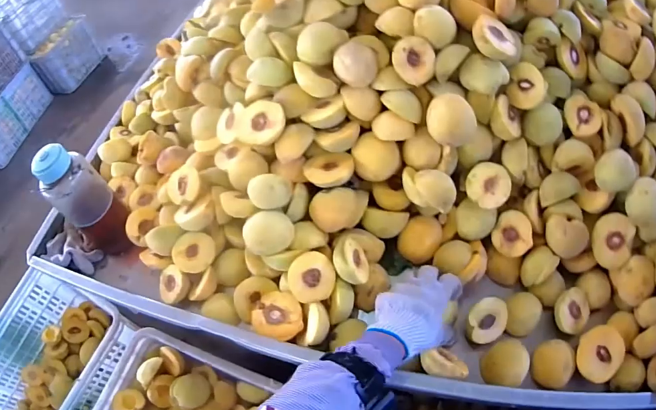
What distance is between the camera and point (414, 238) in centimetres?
60.1

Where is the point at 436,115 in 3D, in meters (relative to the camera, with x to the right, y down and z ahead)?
(0.148, -0.113, 0.526)

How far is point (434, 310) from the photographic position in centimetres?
48.0

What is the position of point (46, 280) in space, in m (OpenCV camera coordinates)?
(-0.740, 0.226, 0.908)

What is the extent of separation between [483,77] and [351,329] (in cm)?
38.4

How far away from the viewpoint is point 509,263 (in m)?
0.57

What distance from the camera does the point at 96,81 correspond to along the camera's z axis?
1.88 metres

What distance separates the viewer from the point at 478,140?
0.57 metres

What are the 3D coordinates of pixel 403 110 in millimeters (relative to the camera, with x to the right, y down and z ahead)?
(108, -128, 559)

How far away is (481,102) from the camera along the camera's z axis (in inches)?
21.21

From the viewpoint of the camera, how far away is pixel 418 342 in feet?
1.47

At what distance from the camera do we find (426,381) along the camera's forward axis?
1.536 ft

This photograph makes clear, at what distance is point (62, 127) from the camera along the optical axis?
1.64 metres
